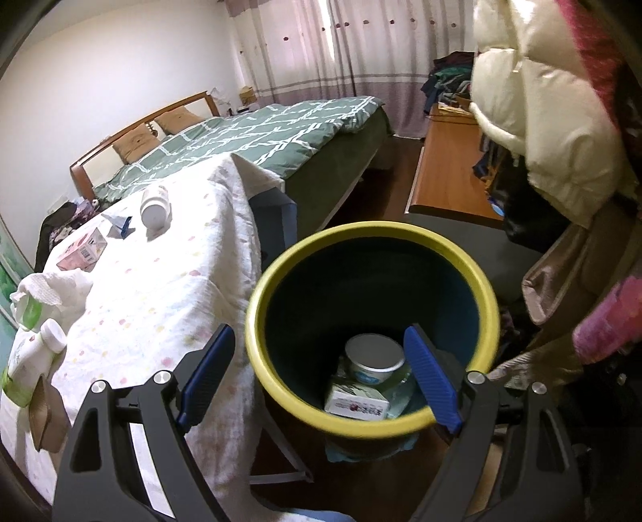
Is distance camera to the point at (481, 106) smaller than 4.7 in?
No.
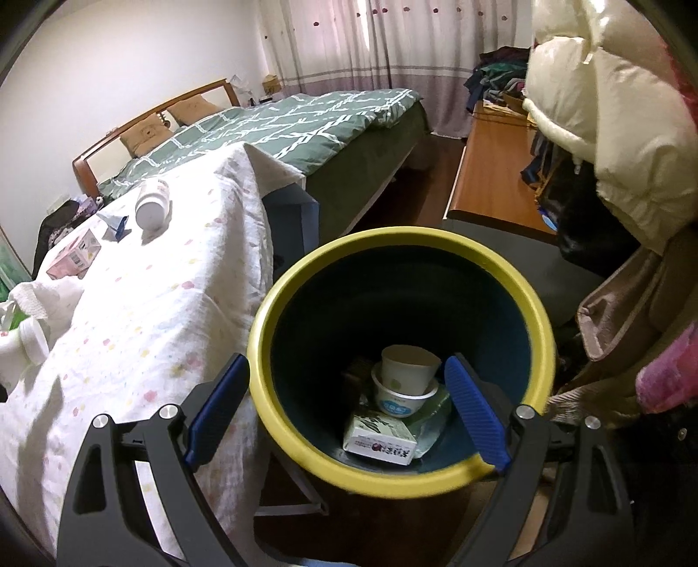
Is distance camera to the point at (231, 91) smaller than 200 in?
Yes.
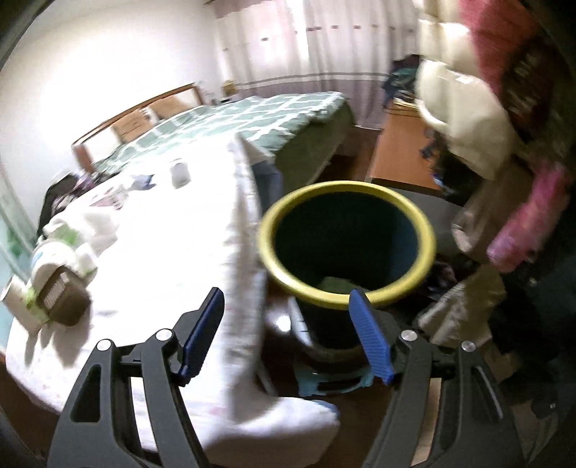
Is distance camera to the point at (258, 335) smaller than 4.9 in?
No.
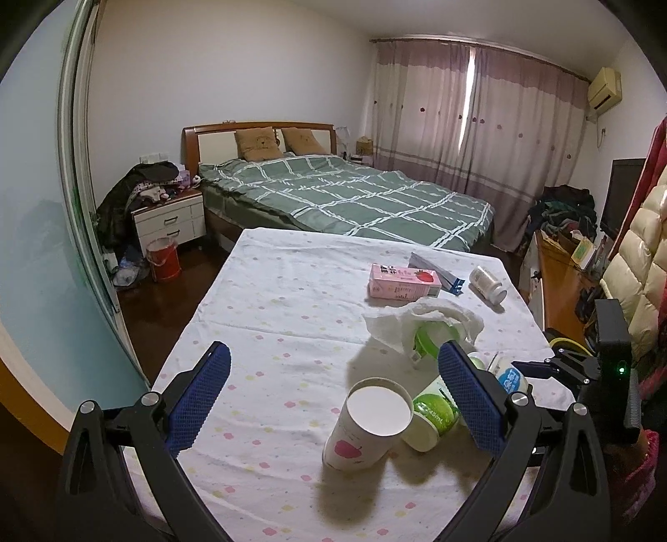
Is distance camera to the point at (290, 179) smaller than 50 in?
No.
